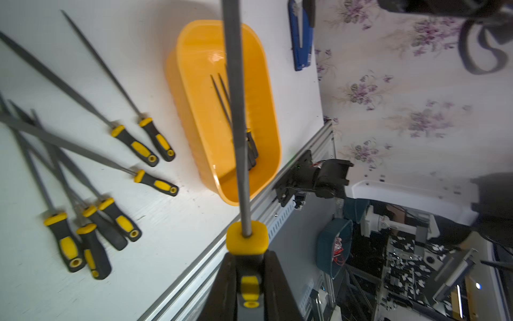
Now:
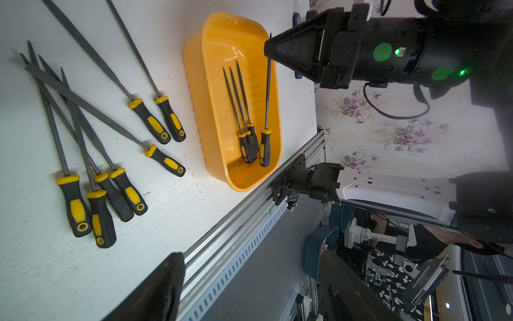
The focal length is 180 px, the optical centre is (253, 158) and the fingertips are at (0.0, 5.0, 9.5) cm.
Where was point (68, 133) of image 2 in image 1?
[50, 173]
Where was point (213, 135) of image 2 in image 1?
[202, 152]
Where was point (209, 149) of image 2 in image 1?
[201, 164]
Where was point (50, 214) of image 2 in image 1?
[43, 254]
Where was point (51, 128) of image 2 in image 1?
[32, 172]
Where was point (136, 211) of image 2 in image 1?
[130, 238]
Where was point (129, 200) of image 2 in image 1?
[121, 229]
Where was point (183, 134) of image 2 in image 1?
[173, 153]
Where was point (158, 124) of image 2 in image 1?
[144, 148]
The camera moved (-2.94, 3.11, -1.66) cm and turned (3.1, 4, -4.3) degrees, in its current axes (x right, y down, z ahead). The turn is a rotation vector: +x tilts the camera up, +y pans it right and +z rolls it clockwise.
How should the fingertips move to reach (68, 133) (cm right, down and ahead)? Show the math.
In image 1: (50, 173)
Lens distortion: small
With the camera's turn undone = (50, 173) rotated by (-3.1, -4, 4.3) degrees = (17, 167)
Parallax in x = 17 − 68 = -51 px
Pixels from centre = 17 − 253 = -236 px
Depth = (focal length × move right − pixels from centre × move ahead) ÷ parallax = (180 × (-2.94) − (-236) × (-1.66)) ÷ (-51) = (-529.2 − 391.76) ÷ (-51) = -920.96 ÷ (-51) = 18.1 cm
Right of the camera ≈ -18.7 cm
Down from the camera ≈ -2.3 cm
From the fingertips = (right, down, depth) − fingertips = (-18.7, -2.3, 18.1) − (0.0, 5.0, 9.5) = (-18.7, -7.3, 8.6) cm
Between the fingers? no
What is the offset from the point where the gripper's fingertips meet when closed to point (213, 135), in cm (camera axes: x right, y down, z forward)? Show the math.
In image 1: (202, 152)
Lens distortion: small
With the camera's turn undone = (202, 152) rotated by (-3.1, -4, 4.3) degrees = (188, 157)
Parallax in x = 188 − 213 = -25 px
Pixels from centre = 188 − 253 = -65 px
Depth = (focal length × move right − pixels from centre × move ahead) ÷ parallax = (180 × (-2.94) − (-65) × (-1.66)) ÷ (-25) = (-529.2 − 107.9) ÷ (-25) = -637.1 ÷ (-25) = 25.5 cm
Right of the camera ≈ -5.7 cm
Down from the camera ≈ -3.0 cm
From the fingertips = (right, down, depth) − fingertips = (-5.7, -3.0, 25.5) − (0.0, 5.0, 9.5) = (-5.7, -8.0, 16.0) cm
Between the fingers? no
